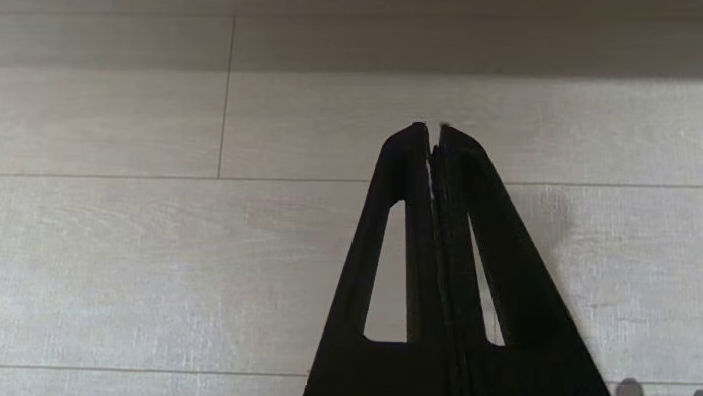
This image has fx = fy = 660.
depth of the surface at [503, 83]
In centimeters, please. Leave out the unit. 70.7
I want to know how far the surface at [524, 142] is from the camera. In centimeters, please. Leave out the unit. 68.9
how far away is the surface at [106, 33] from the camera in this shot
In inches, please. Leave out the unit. 29.6
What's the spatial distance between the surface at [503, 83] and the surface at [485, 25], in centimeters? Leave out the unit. 7.2
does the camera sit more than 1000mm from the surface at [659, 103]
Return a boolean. False
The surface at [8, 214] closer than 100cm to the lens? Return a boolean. True
